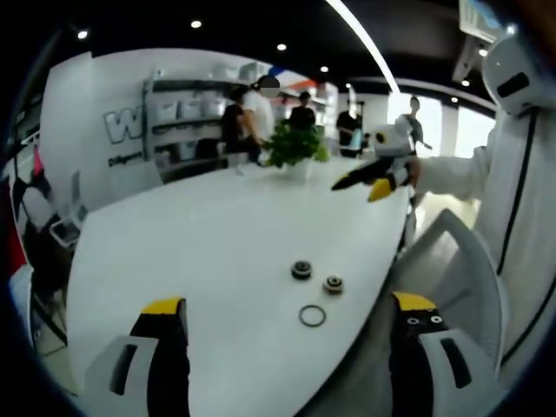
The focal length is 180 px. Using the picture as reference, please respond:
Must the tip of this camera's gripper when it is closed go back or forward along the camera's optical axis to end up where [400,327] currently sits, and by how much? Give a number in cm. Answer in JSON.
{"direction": "back", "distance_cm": 5.1}

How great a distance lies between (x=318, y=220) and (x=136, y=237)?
604mm

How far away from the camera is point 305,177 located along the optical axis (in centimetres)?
100.9

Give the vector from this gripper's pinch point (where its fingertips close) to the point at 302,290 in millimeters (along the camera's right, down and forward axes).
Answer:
(31, 89, 212)

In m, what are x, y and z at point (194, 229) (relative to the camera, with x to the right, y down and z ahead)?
(-0.276, 0.052, 0.517)

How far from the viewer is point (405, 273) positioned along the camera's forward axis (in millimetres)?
316

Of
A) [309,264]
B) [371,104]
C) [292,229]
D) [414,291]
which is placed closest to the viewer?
[414,291]

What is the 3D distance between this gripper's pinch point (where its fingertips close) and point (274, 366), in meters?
0.17

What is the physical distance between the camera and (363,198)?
0.78 meters

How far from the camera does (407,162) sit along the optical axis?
286mm

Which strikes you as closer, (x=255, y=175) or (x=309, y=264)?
(x=309, y=264)

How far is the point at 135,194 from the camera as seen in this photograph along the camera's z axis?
1.06m

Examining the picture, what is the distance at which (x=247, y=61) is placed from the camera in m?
2.39

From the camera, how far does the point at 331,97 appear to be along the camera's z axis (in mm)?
4006

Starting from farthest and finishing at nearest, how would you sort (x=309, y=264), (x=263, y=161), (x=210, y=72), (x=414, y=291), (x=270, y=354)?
(x=210, y=72) → (x=263, y=161) → (x=309, y=264) → (x=414, y=291) → (x=270, y=354)

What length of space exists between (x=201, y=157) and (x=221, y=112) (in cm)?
64.7

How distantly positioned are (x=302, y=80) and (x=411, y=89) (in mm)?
3134

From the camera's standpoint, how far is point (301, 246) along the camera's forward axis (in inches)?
18.02

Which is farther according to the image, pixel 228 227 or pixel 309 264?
pixel 228 227

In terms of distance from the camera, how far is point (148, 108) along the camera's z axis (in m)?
1.34

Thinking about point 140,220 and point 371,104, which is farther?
point 371,104

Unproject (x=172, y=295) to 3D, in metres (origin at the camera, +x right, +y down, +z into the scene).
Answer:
(-0.219, 0.163, 0.287)

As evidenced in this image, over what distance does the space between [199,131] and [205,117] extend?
519mm

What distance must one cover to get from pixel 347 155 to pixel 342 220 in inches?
68.28

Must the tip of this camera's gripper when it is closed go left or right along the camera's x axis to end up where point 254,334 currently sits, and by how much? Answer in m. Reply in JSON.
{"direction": "left", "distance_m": 0.049}

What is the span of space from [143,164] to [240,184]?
0.88 meters

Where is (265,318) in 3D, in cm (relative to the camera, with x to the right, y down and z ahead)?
(-3.1, 17.5, 26.9)
